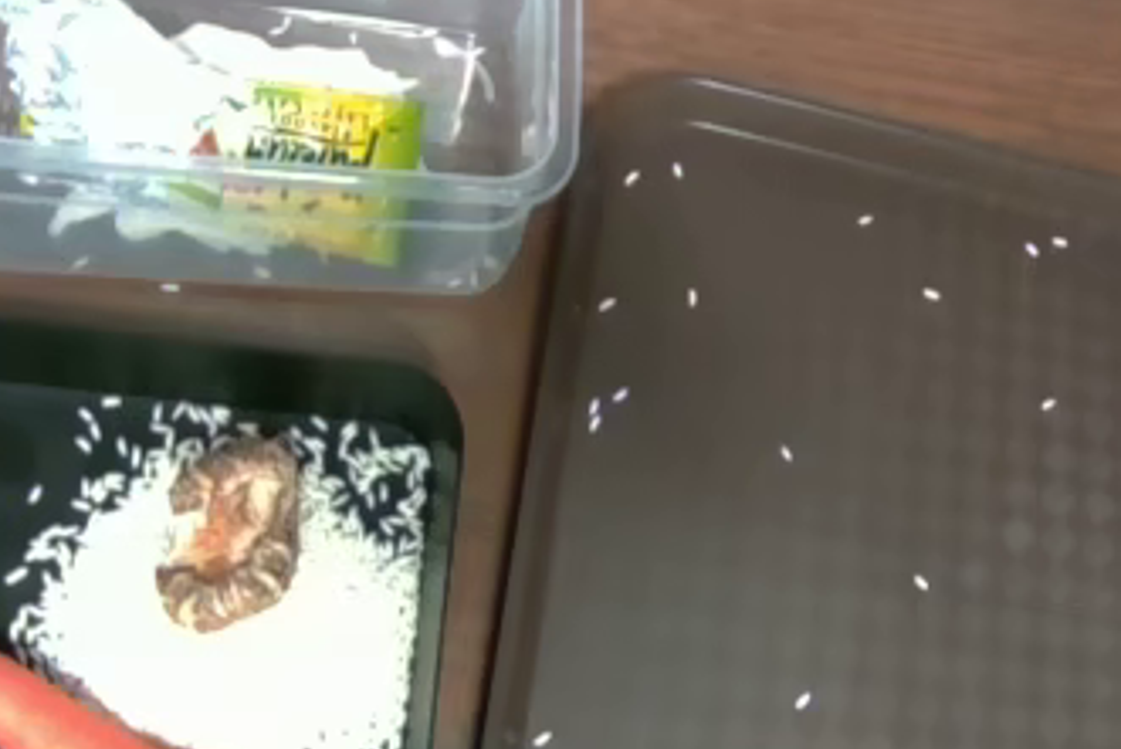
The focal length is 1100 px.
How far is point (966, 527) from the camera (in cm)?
42.4
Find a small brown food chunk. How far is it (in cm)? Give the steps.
Position in the image: (225, 574)
Opposite edges: (224, 626), (231, 443)
Apparent span = sqrt((231 - 224)^2 + (626 - 443)^2) = 183 px
True span ≈ 5.8 cm
Distance = focal length * true span / apparent span = 1100 * 5.8 / 183 = 34.9 cm
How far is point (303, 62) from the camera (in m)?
0.385
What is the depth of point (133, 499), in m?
0.357
